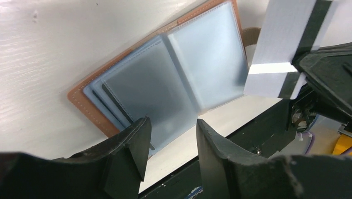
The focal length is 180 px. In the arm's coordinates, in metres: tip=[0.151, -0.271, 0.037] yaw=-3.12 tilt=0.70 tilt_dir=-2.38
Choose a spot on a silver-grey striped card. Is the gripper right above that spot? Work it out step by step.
Silver-grey striped card: pixel (286, 50)
Where the gripper would land: (161, 111)
Gap right in the picture ≈ 0.098 m
Gap up in the picture ≈ 0.053 m
Picture right, in the arm's axes = (cos(yaw), sin(yaw)) = (cos(-3.12), sin(-3.12)) = (-1.000, -0.022)
Picture up, in the arm's axes = (-sin(yaw), cos(yaw)) = (0.022, -1.000)
Move = gap right · picture right + gap up · picture up = 0.098 · (-1.000, -0.022) + 0.053 · (0.022, -1.000) = (-0.097, -0.055) m
Goal = tip + move = (0.151, -0.271) + (-0.097, -0.055) = (0.054, -0.326) m
Distance to move = √((-0.097)² + (-0.055)²) = 0.112 m
Lined up (within 0.02 m)? 0.112 ≥ 0.02, so no
